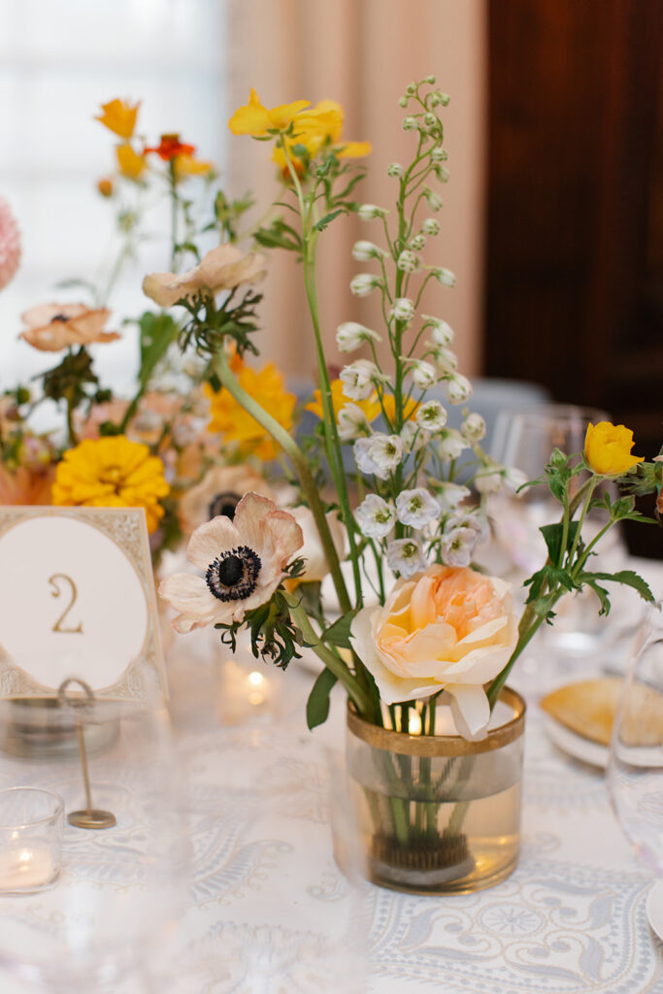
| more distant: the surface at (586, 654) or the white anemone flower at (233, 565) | surface at (586, 654) |
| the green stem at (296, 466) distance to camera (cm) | 85 |
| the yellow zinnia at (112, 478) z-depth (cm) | 98 |
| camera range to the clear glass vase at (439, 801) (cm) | 84 |
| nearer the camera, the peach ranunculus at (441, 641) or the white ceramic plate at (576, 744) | peach ranunculus |
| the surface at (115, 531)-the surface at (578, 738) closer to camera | surface at (115, 531) |
